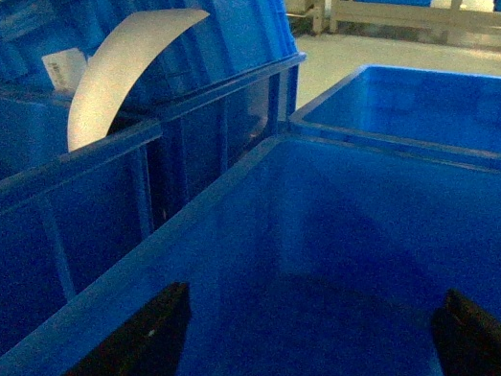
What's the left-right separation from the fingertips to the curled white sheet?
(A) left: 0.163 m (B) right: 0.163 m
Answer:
A
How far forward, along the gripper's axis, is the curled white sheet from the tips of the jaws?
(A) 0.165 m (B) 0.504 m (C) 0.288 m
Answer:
C
